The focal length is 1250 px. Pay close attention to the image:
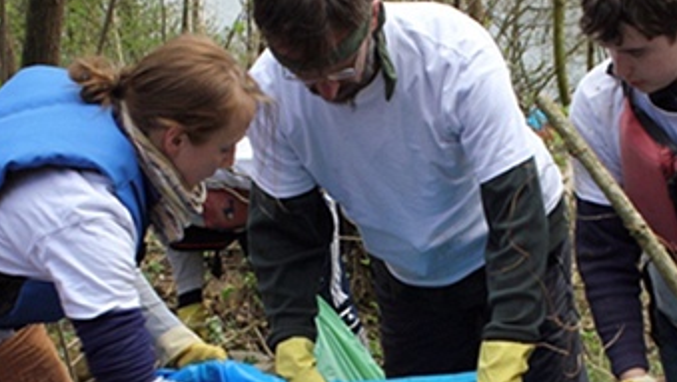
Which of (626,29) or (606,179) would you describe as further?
(626,29)

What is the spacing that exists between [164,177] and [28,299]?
35 cm

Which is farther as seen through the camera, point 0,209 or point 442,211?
point 442,211

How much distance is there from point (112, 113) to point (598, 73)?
95 centimetres

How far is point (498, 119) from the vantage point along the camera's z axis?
240 cm

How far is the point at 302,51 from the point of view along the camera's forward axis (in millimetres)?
2257

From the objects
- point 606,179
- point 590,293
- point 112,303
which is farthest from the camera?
point 590,293

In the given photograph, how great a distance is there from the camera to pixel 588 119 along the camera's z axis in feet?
8.13

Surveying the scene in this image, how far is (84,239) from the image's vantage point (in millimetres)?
2077

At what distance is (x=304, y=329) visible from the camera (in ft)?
8.78

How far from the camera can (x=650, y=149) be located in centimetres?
234

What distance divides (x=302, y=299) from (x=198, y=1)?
9.88 feet

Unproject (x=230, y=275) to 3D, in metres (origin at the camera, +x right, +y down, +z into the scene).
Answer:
(-0.41, 0.32, 4.75)

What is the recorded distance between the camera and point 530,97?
19.8 feet

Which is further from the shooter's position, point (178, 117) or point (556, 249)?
point (556, 249)

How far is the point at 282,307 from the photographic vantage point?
2.68 metres

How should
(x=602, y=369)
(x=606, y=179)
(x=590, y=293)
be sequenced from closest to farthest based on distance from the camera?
(x=606, y=179)
(x=590, y=293)
(x=602, y=369)

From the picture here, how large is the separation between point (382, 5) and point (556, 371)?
861mm

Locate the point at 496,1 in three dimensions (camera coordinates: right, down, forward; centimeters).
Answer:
(81, -98, 640)

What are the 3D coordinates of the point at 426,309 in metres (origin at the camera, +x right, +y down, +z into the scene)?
(0.20, 0.26, 2.80)

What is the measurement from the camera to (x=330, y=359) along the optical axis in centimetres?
290

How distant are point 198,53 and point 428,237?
65 centimetres

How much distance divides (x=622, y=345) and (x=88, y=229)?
43.7 inches
